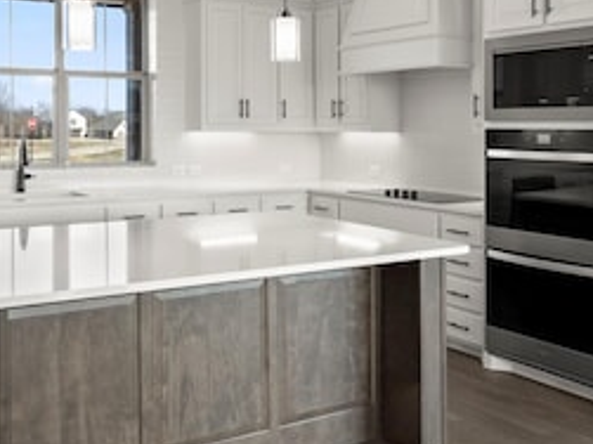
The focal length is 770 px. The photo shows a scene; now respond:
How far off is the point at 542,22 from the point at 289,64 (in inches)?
90.9

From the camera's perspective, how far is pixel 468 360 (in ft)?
15.8

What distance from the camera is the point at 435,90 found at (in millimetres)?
5715

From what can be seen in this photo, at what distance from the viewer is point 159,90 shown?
5.77 m

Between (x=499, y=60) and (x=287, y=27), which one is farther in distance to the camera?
(x=499, y=60)

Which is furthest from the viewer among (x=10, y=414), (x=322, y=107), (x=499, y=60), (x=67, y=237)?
(x=322, y=107)

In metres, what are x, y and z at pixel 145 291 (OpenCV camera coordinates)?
(-0.50, 0.22, 2.51)

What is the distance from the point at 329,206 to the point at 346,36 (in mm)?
1241

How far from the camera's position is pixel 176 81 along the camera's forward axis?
5.83 meters

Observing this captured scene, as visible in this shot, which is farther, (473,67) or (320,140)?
(320,140)

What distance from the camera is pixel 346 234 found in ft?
11.3

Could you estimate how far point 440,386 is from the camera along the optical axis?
338cm

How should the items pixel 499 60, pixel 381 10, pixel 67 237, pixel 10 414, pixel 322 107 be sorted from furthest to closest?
pixel 322 107 → pixel 381 10 → pixel 499 60 → pixel 67 237 → pixel 10 414

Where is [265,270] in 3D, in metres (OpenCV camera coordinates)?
(-0.11, 0.16, 2.64)

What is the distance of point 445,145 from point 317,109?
108cm

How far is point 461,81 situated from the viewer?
5.50 metres

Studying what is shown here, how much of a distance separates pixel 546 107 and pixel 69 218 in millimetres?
2857

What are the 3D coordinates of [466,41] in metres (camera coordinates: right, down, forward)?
(1.05, -1.15, 4.96)

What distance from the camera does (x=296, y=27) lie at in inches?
129

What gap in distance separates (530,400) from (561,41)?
70.3 inches

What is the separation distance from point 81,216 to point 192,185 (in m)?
1.20

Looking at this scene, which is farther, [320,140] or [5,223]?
[320,140]

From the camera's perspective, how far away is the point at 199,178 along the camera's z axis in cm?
605
